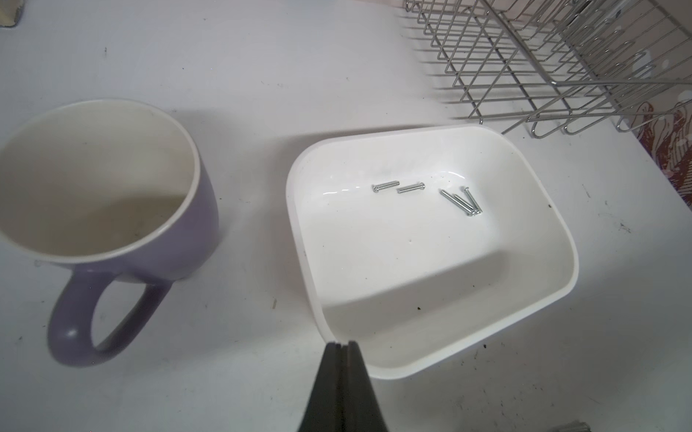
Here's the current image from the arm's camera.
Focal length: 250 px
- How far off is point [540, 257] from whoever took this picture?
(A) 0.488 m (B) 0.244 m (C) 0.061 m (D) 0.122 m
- (B)
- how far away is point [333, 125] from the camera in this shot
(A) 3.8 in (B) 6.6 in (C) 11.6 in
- (C)
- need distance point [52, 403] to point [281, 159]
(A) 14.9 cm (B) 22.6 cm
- (B)
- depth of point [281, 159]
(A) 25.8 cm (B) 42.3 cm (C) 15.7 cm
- (A)
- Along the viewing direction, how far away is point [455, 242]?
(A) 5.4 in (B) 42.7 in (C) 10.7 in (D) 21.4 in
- (C)
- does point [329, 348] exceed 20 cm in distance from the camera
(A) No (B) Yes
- (A)
